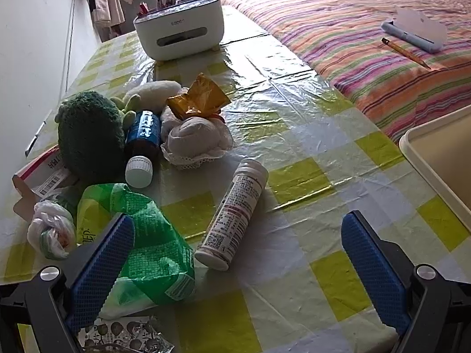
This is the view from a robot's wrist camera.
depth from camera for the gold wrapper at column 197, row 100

Approx. 34.6 centimetres

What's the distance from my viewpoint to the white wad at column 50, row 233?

Approx. 19.4 centimetres

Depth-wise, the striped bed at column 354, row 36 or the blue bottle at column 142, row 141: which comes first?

The blue bottle

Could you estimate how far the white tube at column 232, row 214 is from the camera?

Approx. 21.9 centimetres

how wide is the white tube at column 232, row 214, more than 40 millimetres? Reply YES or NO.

NO

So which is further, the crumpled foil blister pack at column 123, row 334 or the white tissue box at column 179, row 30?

The white tissue box

